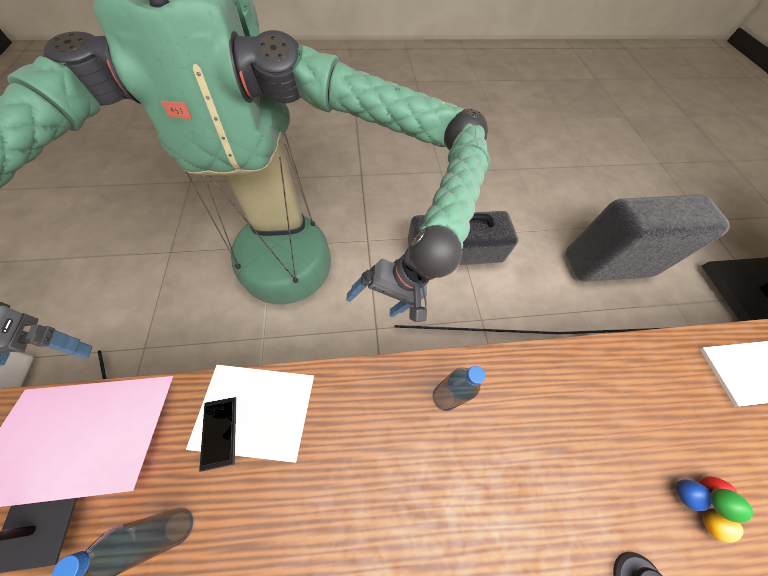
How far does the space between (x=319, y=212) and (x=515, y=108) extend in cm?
205.0

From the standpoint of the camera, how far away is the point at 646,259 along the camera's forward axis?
163.6cm

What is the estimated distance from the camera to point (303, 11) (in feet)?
9.575

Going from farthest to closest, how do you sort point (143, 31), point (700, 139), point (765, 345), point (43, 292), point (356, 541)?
point (700, 139)
point (43, 292)
point (765, 345)
point (143, 31)
point (356, 541)

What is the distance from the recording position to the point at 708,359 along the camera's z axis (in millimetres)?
860

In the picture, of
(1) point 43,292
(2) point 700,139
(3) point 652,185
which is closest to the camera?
(1) point 43,292

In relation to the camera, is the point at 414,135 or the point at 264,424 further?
the point at 414,135

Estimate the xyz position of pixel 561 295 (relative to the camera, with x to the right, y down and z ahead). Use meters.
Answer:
(1.062, 0.045, 1.812)

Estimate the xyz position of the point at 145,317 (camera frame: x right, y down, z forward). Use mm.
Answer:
(-1290, 160, 1639)

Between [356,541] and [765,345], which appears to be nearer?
[356,541]

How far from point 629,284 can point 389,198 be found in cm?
161.6

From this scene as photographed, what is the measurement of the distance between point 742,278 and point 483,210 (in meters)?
1.551

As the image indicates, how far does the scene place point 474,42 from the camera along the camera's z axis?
10.625ft

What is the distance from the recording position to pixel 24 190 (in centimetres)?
202.0

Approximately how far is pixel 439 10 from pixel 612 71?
1855 millimetres

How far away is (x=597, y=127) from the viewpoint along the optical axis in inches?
103.01

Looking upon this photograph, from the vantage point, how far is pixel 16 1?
2.658 metres

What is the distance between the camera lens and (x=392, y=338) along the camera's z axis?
1.641 m

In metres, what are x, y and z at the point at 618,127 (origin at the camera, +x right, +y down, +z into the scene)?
(2.035, -1.393, 2.629)

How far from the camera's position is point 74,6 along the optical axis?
2723 mm

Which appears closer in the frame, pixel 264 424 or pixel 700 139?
pixel 264 424

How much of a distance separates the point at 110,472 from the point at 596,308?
2.171m

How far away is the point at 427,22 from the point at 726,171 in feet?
9.770
